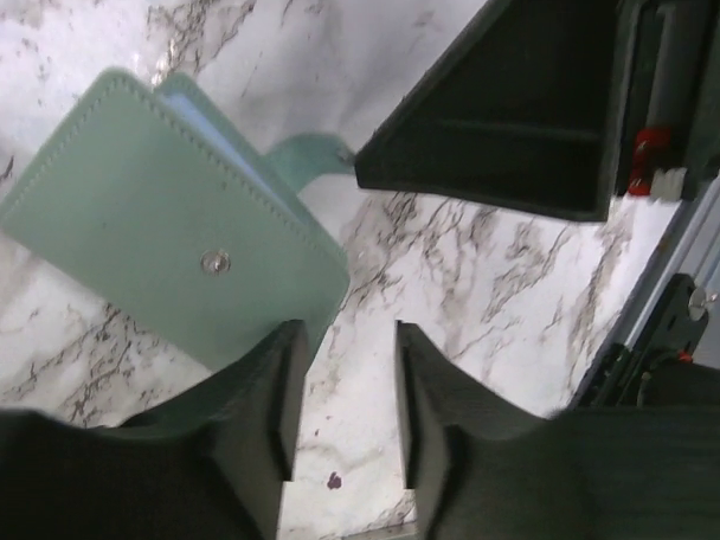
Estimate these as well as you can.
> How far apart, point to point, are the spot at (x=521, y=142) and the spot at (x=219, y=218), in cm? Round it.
9 cm.
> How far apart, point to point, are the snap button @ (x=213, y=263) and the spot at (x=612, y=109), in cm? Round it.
11 cm.
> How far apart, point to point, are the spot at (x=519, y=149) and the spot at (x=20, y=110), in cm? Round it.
16 cm.
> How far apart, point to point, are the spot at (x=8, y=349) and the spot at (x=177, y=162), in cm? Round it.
10 cm.
